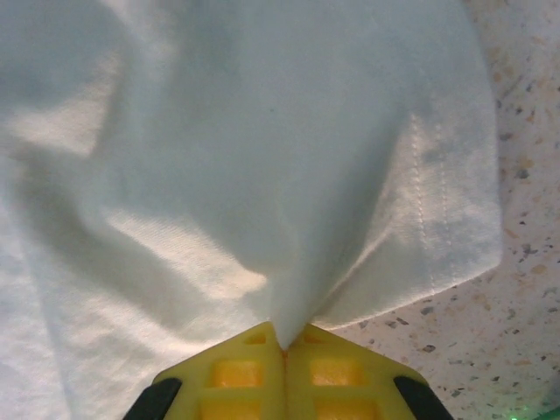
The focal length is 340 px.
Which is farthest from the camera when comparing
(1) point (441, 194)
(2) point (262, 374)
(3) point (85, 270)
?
(3) point (85, 270)

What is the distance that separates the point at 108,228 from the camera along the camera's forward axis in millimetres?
101

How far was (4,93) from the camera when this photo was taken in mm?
87

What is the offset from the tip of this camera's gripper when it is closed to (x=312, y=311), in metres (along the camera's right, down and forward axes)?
(0.008, -0.006, 0.008)

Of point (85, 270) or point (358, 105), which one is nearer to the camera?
point (358, 105)

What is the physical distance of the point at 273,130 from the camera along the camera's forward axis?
87 millimetres

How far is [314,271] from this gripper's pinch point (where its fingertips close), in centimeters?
2.0

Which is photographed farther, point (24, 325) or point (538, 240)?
point (24, 325)

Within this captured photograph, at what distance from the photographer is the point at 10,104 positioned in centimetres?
8.8

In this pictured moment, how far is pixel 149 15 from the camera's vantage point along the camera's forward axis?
0.256 ft

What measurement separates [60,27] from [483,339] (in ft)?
0.48

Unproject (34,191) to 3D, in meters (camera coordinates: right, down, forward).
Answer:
(-0.072, -0.007, 0.099)

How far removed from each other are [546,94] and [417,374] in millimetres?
68

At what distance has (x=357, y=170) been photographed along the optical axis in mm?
88

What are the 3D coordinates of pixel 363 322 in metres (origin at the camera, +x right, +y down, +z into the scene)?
(0.026, 0.034, 0.108)

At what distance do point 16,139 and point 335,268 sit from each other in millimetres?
95

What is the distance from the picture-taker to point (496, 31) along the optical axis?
0.07m

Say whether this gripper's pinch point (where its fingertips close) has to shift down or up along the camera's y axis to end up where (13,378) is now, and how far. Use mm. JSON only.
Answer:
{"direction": "down", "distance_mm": 31}

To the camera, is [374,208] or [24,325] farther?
[24,325]

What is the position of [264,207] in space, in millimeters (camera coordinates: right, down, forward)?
(-5, -2, 95)

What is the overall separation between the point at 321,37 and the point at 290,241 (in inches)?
2.05

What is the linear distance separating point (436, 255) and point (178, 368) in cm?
7.0

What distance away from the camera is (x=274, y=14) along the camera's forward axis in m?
0.08

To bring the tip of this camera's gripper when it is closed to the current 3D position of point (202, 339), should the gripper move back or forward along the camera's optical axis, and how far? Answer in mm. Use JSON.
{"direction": "forward", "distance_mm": 21}

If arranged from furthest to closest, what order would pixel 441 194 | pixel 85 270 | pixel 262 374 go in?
pixel 85 270 > pixel 441 194 > pixel 262 374

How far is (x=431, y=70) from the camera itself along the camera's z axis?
0.256 ft

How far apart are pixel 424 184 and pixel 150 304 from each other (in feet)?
0.30
